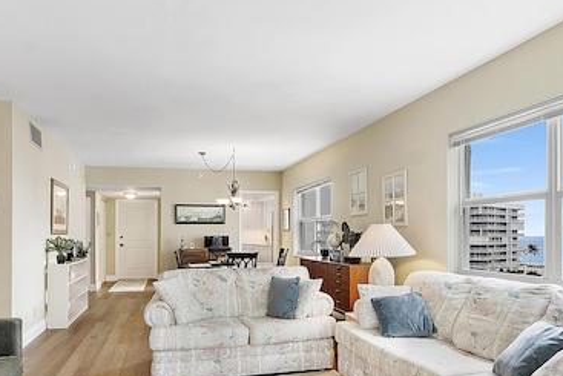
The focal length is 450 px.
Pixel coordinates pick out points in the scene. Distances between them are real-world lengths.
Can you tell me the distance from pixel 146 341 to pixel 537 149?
13.8ft

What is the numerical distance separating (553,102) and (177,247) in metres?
7.44

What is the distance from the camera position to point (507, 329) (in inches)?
104

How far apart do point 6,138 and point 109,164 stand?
160 inches

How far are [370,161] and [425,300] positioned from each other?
2408 millimetres

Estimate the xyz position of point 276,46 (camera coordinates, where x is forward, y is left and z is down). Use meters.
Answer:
(3.30, 0.04, -0.99)

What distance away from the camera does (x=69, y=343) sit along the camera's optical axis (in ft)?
15.4

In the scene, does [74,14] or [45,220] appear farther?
[45,220]

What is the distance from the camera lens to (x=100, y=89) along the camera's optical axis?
13.8 feet

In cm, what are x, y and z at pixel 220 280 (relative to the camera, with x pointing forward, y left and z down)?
(409, 58, 87)

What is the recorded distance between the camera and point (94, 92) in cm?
430

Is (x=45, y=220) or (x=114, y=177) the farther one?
(x=114, y=177)

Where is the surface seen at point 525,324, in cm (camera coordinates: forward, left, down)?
(258, -143, 81)

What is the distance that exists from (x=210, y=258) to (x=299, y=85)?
16.9 ft

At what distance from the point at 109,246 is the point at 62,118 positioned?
5983 mm

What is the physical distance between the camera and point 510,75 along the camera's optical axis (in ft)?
11.2

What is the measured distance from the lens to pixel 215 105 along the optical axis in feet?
15.5

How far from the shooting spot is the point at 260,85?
13.5ft

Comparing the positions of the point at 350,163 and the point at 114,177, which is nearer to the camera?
the point at 350,163

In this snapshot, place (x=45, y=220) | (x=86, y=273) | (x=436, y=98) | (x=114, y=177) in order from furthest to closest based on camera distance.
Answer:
(x=114, y=177) > (x=86, y=273) > (x=45, y=220) > (x=436, y=98)

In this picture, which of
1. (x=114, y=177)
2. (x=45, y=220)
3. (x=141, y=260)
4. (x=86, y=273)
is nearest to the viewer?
(x=45, y=220)

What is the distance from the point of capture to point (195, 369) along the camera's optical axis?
11.3 feet

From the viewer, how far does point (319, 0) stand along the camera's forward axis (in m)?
2.68
